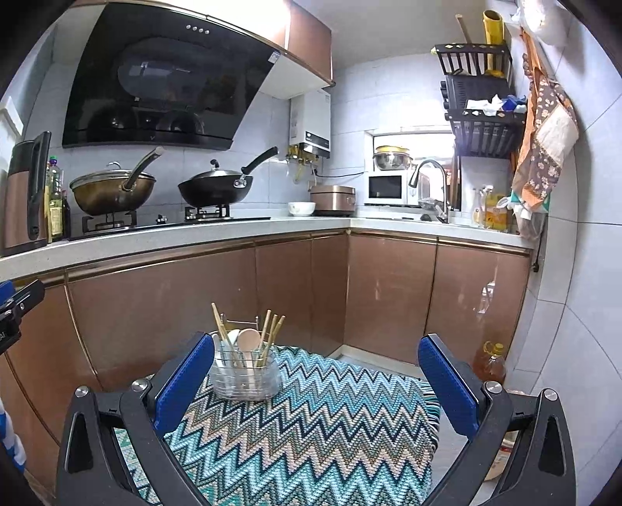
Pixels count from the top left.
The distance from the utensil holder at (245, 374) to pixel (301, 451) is 17.8 centimeters.
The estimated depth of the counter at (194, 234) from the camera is 54.7 centimeters.
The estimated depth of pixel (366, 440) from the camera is 32.6 centimeters.
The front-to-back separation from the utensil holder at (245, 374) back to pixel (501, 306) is 39.4 centimeters.
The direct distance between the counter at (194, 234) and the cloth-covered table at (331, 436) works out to 54.2 centimeters.
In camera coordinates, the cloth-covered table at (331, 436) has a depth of 34.1 centimeters.
